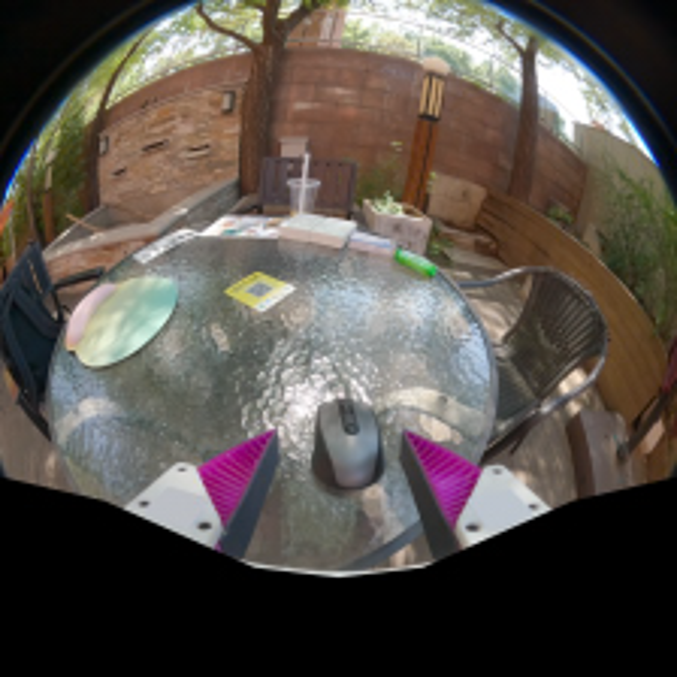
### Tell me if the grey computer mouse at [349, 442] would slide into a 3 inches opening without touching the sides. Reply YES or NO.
YES

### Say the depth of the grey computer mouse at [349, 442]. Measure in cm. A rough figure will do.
20 centimetres

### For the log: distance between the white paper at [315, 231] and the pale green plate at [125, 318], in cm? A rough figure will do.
42 centimetres

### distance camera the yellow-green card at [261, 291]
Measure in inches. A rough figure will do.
16 inches

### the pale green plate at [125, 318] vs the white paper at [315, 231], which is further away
the white paper

